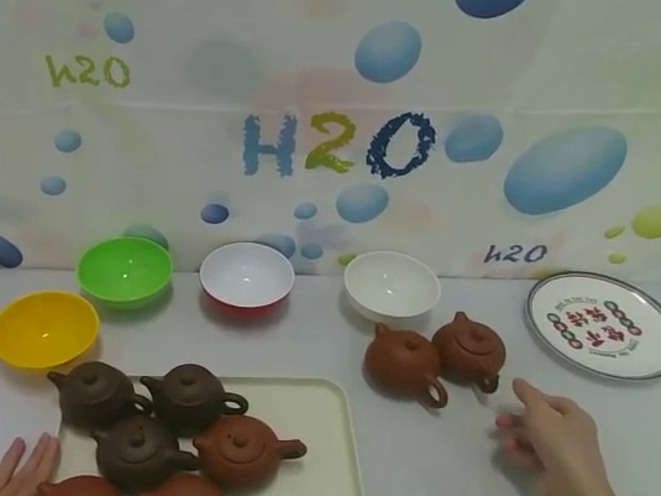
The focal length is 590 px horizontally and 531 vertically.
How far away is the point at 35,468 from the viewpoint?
50.7cm

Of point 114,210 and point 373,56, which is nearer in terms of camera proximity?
point 373,56

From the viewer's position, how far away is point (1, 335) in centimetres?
57.2

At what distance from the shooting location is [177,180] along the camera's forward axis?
647 mm

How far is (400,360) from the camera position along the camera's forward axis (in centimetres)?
64.0

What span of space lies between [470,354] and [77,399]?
41.3cm

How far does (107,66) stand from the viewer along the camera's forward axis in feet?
1.771

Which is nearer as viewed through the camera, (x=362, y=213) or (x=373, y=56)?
(x=373, y=56)

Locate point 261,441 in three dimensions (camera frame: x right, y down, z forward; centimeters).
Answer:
(-6.4, 20.0, 53.5)

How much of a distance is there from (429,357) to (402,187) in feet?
0.693

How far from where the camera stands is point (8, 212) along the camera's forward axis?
63.9 cm

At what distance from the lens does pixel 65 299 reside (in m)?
0.615

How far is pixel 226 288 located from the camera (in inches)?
25.93

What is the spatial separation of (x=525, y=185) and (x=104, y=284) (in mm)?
496

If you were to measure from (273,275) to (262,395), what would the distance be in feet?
0.504

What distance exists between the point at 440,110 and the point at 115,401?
0.449 meters

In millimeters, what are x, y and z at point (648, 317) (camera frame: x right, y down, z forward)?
(383, 97, 795)

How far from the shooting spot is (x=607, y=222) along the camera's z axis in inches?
30.30

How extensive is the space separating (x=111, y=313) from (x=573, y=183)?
0.547m

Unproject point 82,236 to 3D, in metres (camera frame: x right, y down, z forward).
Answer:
(-0.302, -0.017, 0.688)
